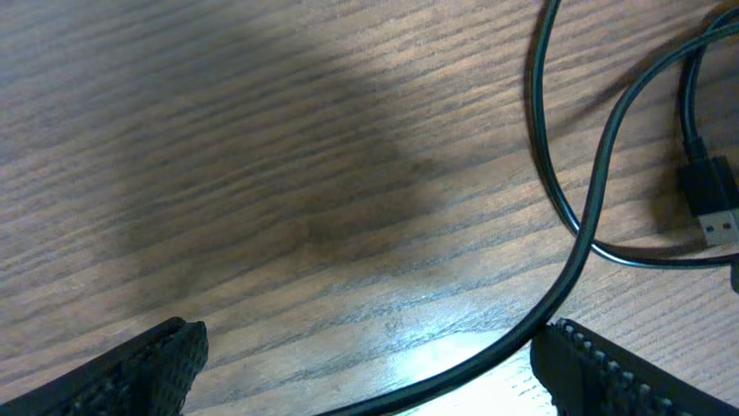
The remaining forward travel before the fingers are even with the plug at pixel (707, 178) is 6.7 cm.
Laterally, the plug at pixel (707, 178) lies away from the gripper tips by 13.3 cm to the right.
